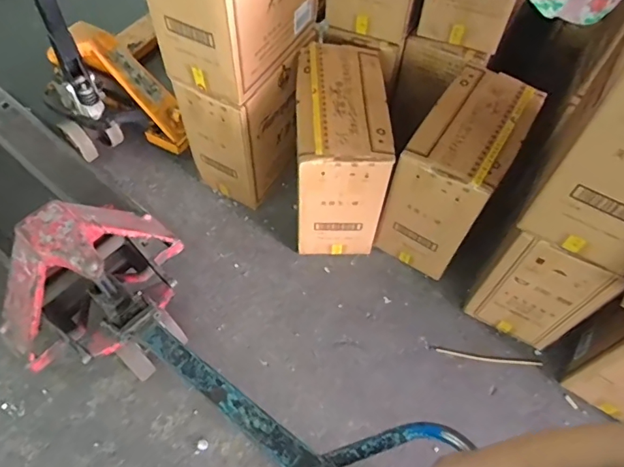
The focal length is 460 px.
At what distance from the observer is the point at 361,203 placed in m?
1.412

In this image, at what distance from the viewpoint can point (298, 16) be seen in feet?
4.650

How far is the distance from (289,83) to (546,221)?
89.1cm

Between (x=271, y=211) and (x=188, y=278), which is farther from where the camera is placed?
(x=271, y=211)

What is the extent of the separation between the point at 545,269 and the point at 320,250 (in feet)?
2.388

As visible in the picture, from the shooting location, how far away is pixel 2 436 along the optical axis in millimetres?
1333

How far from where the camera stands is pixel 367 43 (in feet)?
5.061

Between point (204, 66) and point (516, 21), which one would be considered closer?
point (204, 66)

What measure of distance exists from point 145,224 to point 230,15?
26.13 inches

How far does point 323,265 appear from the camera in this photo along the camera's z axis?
1.665m

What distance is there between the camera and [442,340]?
5.005ft

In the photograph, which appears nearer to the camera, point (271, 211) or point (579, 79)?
point (579, 79)

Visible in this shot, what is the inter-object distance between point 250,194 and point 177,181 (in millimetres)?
379

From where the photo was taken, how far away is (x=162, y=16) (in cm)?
121.1

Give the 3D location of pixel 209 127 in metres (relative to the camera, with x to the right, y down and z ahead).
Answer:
(-0.327, -0.340, 1.487)

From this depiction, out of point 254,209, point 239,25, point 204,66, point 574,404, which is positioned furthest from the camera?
point 254,209

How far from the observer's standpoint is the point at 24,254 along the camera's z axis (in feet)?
3.652

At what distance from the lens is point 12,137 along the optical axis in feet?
5.689

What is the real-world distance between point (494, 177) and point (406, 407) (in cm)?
73.9

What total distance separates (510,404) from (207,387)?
3.303 feet

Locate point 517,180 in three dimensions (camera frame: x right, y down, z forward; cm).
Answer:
(58.7, -15.0, 132.2)

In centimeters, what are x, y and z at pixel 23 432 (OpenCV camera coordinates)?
(-83.5, 57.6, 134.2)

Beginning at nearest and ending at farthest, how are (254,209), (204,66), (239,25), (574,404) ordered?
(239,25), (204,66), (574,404), (254,209)
